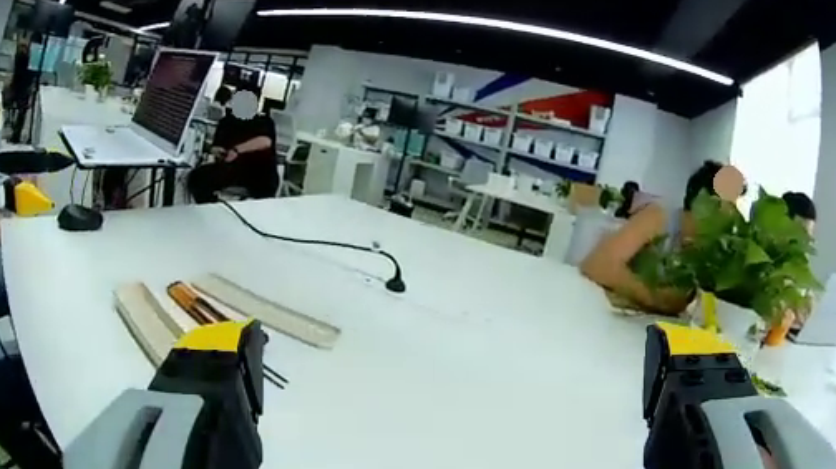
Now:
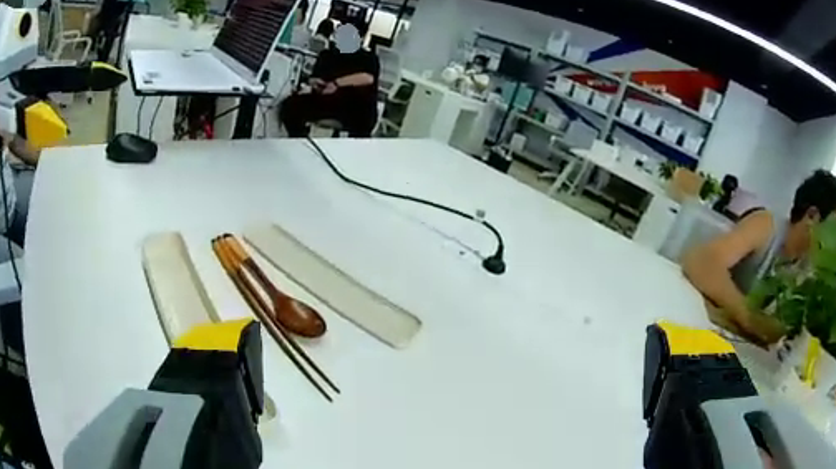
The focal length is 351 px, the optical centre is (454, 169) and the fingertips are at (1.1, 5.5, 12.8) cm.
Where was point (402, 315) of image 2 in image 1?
[325, 327]
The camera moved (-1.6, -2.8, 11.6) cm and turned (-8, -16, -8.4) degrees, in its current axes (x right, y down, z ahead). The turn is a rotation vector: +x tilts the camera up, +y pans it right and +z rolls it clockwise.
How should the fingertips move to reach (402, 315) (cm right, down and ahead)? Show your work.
Match in image 1: (325, 327)
Lens distortion: too large to triangulate
Depth ~ 35.9 cm
Right of the camera ~ -5.8 cm
Down from the camera ~ 16.2 cm
Offset = (right, down, depth) - fingertips = (-5.8, 16.2, 35.9) - (1.1, 5.5, 12.8) = (-6.9, 10.7, 23.1) cm
Between the fingers? no
